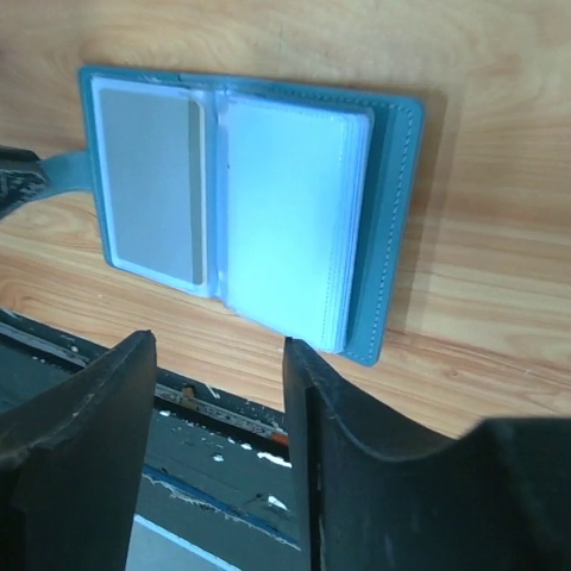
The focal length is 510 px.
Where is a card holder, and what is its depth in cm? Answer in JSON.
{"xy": [255, 169], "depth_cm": 19.6}
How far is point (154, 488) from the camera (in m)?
0.360
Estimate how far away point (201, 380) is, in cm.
29.0
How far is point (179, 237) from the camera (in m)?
0.237
